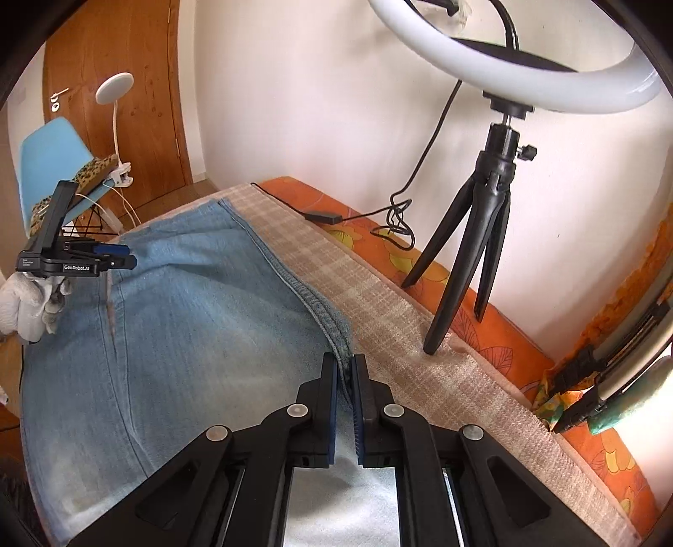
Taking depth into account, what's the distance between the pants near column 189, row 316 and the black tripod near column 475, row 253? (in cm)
approx. 24.7cm
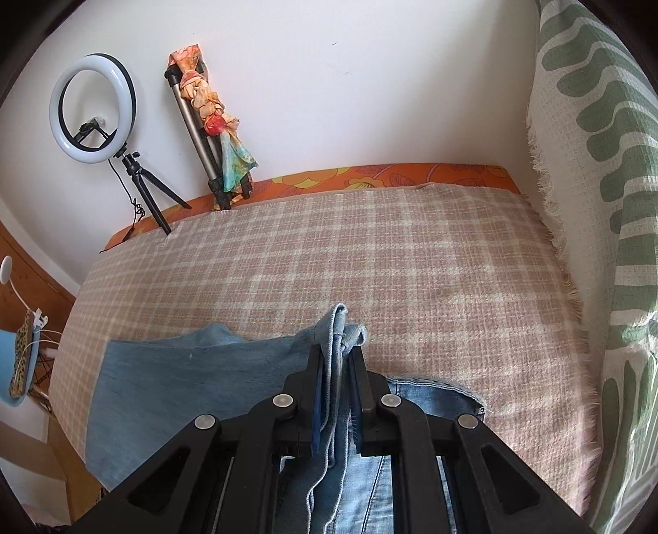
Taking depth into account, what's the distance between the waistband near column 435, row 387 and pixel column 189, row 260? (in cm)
approx. 40.4cm
